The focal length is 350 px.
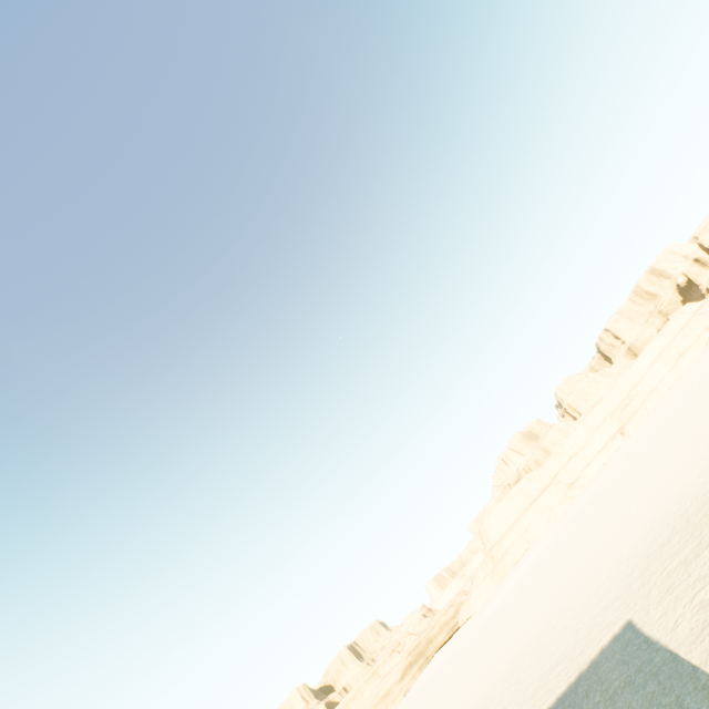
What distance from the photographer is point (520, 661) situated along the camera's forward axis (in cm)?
2130

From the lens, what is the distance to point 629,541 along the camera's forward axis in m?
20.2

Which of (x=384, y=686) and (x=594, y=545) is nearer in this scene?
(x=594, y=545)

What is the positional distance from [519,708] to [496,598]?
47.3 meters

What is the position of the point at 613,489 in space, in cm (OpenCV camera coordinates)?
(2923, 1521, 4006)

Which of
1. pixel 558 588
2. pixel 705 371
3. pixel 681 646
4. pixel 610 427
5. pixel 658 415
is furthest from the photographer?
pixel 610 427

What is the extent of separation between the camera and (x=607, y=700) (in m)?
10.5

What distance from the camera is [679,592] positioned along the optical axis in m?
11.5

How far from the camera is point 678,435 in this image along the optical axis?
3028 cm

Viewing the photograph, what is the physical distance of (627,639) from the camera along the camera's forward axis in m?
12.1

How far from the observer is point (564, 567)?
101 ft

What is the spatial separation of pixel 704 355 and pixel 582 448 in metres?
28.5

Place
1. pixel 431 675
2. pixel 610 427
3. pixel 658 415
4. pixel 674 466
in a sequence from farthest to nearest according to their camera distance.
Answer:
1. pixel 610 427
2. pixel 431 675
3. pixel 658 415
4. pixel 674 466

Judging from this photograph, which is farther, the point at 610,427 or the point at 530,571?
the point at 610,427

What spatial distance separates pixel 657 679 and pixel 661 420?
51.0m

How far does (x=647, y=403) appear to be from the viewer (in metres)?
68.4

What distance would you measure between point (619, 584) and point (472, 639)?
44.4 m

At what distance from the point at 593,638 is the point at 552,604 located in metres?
12.6

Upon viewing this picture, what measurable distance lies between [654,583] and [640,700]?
5930mm

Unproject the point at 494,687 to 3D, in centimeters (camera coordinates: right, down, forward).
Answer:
(870, 2066, 2200)

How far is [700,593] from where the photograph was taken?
1040 cm

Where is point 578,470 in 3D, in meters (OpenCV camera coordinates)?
(46.83, 24.17, 74.00)

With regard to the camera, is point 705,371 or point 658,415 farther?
point 658,415
